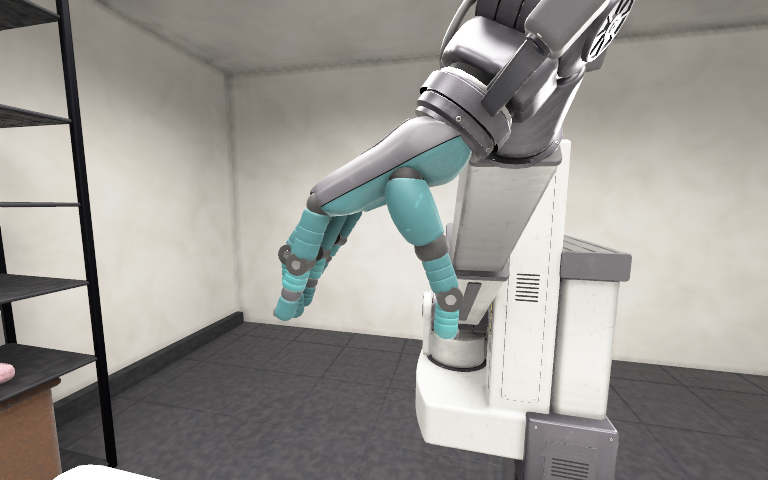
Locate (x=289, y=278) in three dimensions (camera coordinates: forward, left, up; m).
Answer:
(0.210, 0.064, -0.026)

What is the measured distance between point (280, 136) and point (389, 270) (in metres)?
1.790

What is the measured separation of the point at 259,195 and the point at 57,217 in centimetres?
162.8

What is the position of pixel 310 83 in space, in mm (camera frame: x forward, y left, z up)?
(3087, 732, 1558)

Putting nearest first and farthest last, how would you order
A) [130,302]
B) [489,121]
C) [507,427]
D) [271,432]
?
[489,121] → [507,427] → [271,432] → [130,302]

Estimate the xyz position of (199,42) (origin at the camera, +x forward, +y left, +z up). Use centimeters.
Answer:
(260.5, 155.0, 165.9)

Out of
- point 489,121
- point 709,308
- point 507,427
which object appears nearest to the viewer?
point 489,121

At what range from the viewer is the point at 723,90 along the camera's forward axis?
7.800 feet

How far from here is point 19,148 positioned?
68.25 inches

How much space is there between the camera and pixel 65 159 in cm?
193.9

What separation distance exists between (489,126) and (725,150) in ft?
11.445

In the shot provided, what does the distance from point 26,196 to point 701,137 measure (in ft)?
15.163

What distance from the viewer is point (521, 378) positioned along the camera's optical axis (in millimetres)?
588

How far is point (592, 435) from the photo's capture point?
0.549 m

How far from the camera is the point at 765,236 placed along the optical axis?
7.958 feet

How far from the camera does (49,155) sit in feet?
6.110

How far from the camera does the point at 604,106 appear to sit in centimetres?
256.1

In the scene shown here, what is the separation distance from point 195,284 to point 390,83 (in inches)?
104.53

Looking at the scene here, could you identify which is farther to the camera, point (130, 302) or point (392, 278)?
point (392, 278)

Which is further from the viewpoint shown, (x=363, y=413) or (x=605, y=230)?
(x=605, y=230)

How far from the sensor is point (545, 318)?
56.7 cm

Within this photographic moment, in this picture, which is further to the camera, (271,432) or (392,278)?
(392,278)

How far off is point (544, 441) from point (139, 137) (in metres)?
3.062
